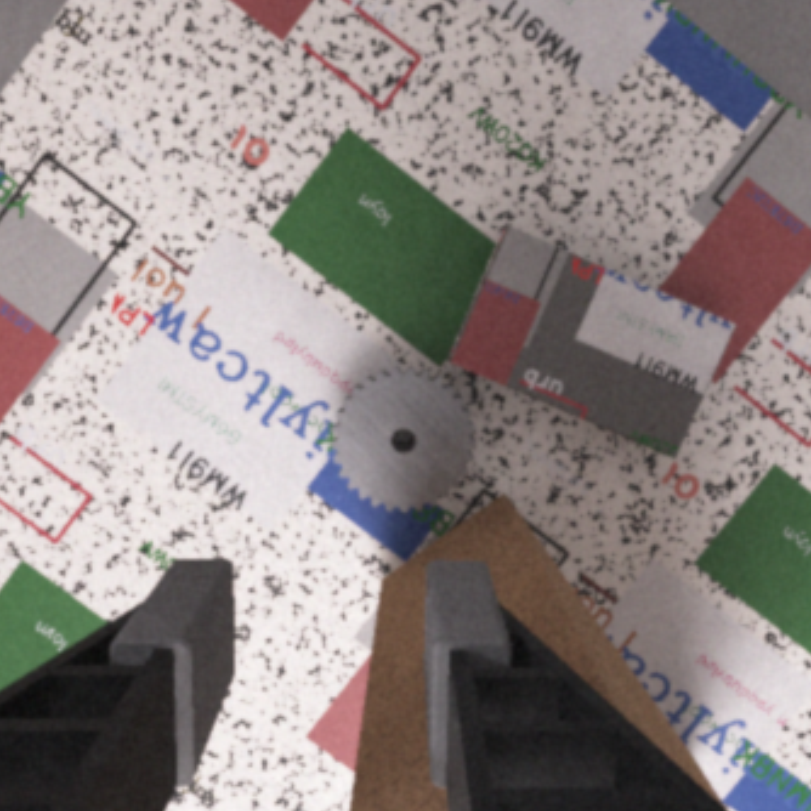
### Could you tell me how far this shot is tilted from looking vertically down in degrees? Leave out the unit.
6

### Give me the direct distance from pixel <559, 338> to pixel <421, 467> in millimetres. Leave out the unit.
69

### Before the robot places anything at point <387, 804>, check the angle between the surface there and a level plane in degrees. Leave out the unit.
90

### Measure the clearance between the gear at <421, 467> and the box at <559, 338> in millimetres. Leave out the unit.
7

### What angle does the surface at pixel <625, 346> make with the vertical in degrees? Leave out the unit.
90

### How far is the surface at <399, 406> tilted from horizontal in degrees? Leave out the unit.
0

